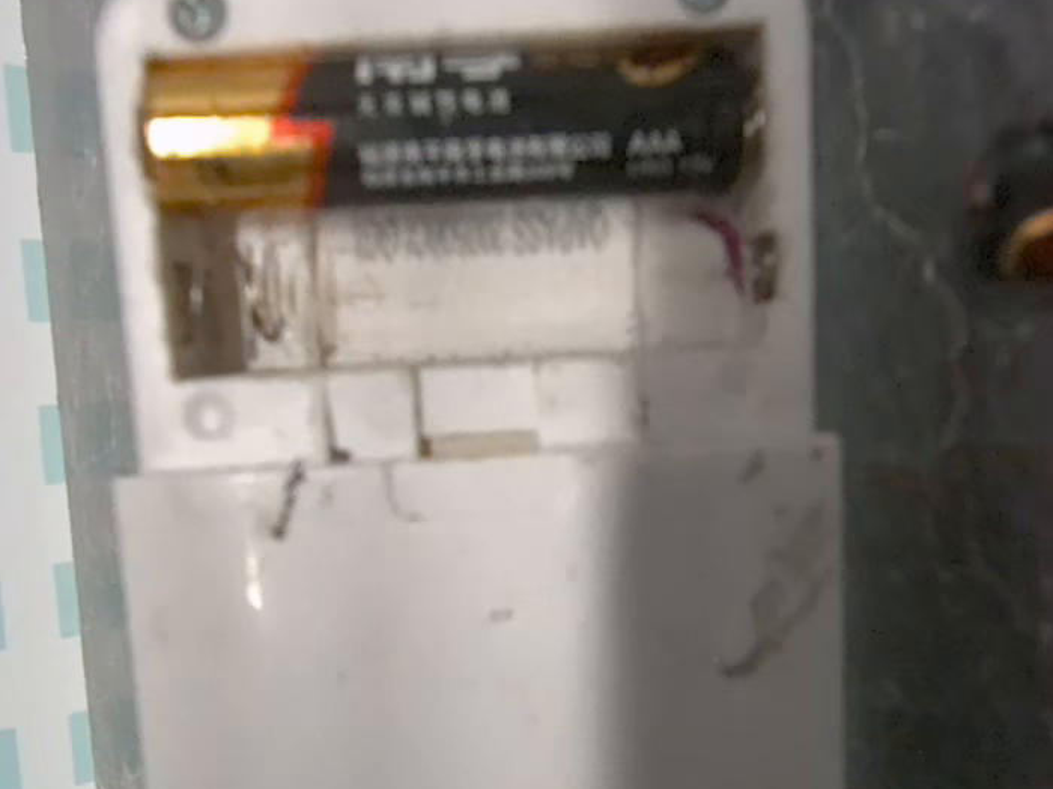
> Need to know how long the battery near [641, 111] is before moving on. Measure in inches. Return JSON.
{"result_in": 1.8}
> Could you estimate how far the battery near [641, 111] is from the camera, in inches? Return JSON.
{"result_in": 2.9}
